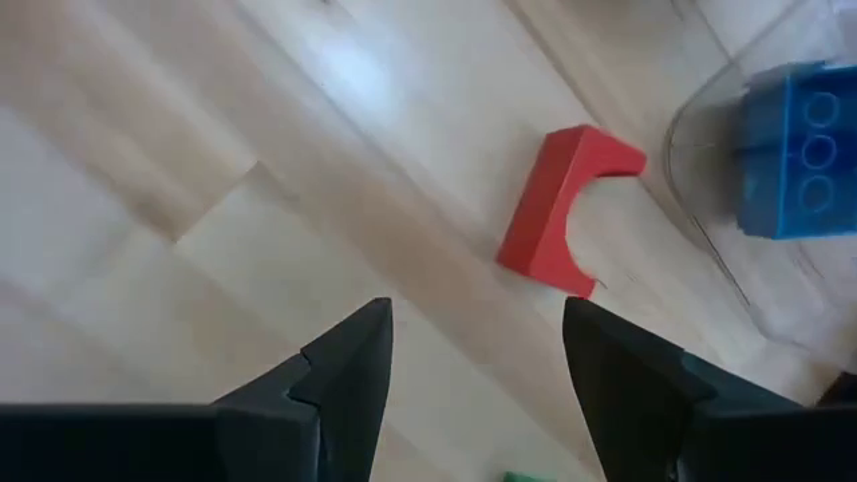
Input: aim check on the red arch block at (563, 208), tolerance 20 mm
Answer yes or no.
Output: No
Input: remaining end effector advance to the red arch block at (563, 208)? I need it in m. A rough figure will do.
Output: Approx. 0.07 m
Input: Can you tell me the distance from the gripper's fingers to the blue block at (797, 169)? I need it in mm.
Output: Approx. 169 mm
